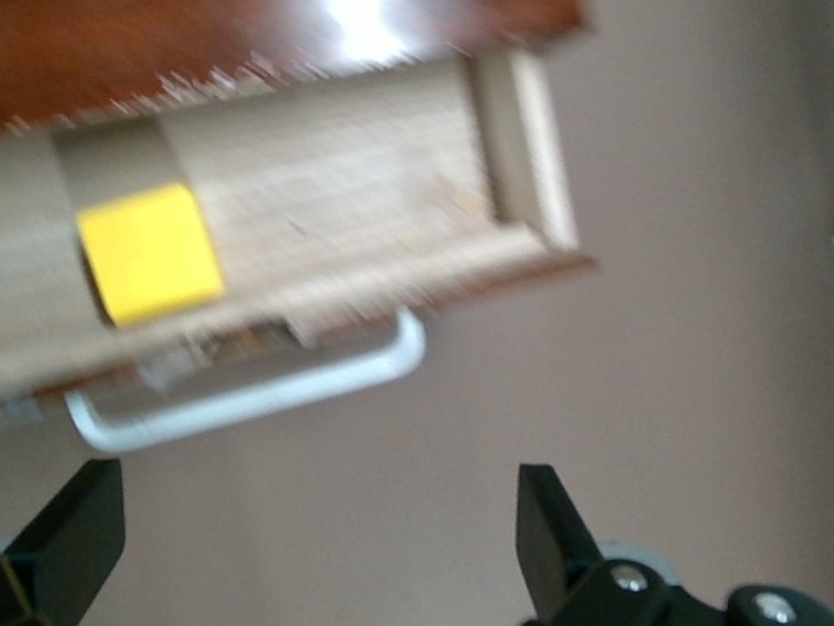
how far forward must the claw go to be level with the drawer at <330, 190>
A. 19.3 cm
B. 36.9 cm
A.
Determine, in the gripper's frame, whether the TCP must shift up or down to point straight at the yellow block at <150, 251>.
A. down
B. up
B.
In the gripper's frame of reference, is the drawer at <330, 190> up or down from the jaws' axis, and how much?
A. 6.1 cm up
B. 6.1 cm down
A.
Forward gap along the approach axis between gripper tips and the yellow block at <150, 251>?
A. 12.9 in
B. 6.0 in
B.
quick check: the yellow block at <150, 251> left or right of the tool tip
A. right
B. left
B.
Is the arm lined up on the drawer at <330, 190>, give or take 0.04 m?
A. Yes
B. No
B.
